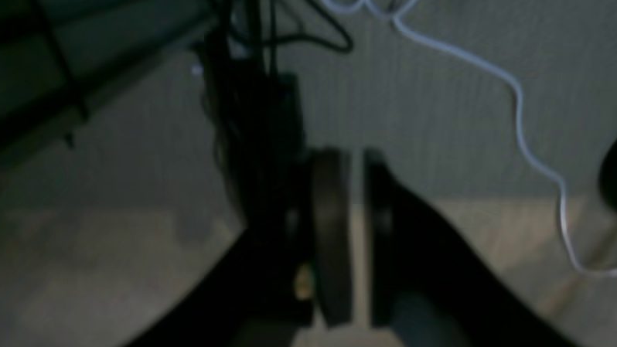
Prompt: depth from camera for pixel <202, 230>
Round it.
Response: It's roughly 75 cm from the lens.

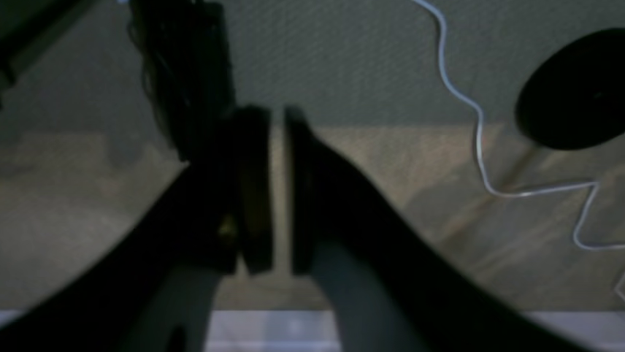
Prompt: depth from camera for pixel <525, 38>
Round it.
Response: It's roughly 62 cm from the lens.

